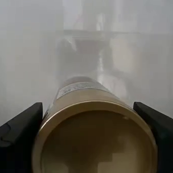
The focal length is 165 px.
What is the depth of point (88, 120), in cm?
7.3
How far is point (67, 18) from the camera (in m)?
0.29
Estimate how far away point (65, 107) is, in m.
0.07
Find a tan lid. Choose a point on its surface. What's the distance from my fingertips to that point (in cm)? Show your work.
Where the fingertips would meet: at (88, 111), depth ≈ 11.0 cm
Tan lid: at (94, 143), depth ≈ 7.4 cm
Ahead = object depth − fingertip depth = 7.4 − 11.0 = -3.6 cm
Right of the fingertips ≈ 0.0 cm
Down from the fingertips ≈ 0.8 cm
Total distance = √(ahead² + right² + down²) = √((-3.6)² + 0.0² + 0.8²) = 3.7 cm
